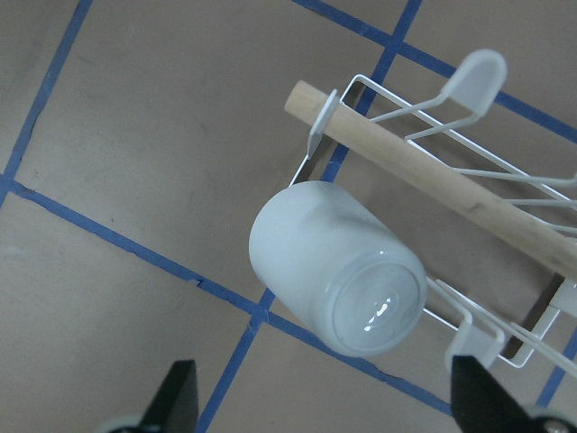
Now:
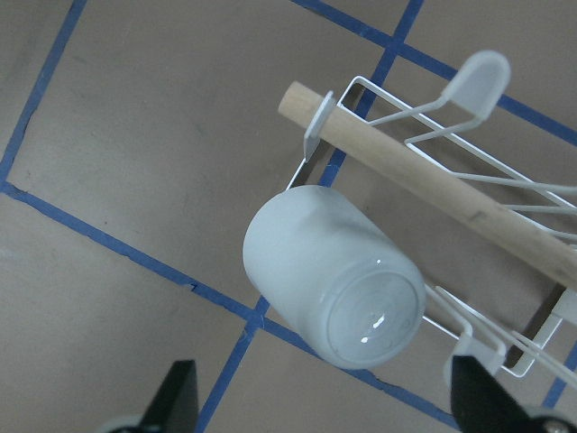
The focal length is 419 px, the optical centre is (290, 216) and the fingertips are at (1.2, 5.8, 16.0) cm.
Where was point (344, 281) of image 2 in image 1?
[349, 271]
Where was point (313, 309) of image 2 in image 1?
[318, 299]
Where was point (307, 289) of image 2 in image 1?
[312, 280]
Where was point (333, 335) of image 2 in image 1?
[338, 323]
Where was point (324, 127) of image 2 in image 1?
[328, 124]
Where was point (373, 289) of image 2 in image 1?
[376, 279]
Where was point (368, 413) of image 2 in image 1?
[371, 404]
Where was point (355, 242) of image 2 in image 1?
[359, 234]
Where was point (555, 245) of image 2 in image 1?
[552, 236]
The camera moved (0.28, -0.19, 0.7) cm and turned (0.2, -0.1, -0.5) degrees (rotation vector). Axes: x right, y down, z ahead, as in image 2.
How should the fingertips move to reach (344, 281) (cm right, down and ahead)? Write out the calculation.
In image 1: (349, 271)
Lens distortion: small
Corrected for the turn = (349, 271) rotated by (-0.2, 0.1, 0.5) degrees = (349, 273)
Shift in y = 273 - 281 = -8 px, too small to triangulate
Estimated depth ≈ 17.2 cm
Right of the camera = (x - centre x) · depth / focal length = (344 - 290) · 17.2 / 419 = 2.2 cm
Down from the camera = (y - centre y) · depth / focal length = (281 - 216) · 17.2 / 419 = 2.7 cm
From the fingertips = (right, down, depth) - fingertips = (2.2, 2.7, 17.2) - (1.2, 5.8, 16.0) = (1.0, -3.1, 1.2) cm
Would closing now pinch that exact spot? no
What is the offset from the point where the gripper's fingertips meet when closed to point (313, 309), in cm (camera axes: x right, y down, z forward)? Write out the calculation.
In image 1: (318, 299)
Lens distortion: small
Corrected for the turn = (318, 299) rotated by (-0.2, 0.1, 0.5) degrees = (318, 301)
Shift in y = 301 - 309 = -8 px, too small to triangulate
Estimated depth ≈ 17.6 cm
Right of the camera = (x - centre x) · depth / focal length = (313 - 290) · 17.6 / 419 = 1.0 cm
Down from the camera = (y - centre y) · depth / focal length = (309 - 216) · 17.6 / 419 = 3.9 cm
From the fingertips = (right, down, depth) - fingertips = (1.0, 3.9, 17.6) - (1.2, 5.8, 16.0) = (-0.2, -1.9, 1.6) cm
Would closing now pinch that exact spot? no
